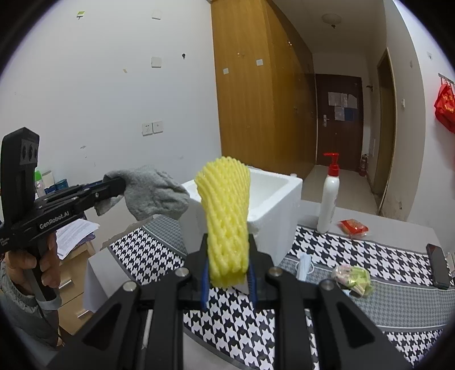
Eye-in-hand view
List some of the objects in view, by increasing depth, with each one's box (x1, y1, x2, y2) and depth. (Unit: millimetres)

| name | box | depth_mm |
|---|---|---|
| green plastic package | [331, 265, 374, 297] | 217 |
| white foam box | [179, 168, 303, 266] | 243 |
| white face mask | [296, 253, 315, 281] | 260 |
| white pump bottle | [317, 153, 340, 234] | 347 |
| red snack packet | [340, 219, 369, 236] | 362 |
| white paper sheet | [347, 94, 358, 109] | 2518 |
| white paper sheet | [341, 93, 348, 107] | 2640 |
| white paper sheet | [328, 92, 342, 106] | 2725 |
| white paper sheet | [334, 106, 345, 121] | 2781 |
| brown door | [316, 74, 363, 171] | 2922 |

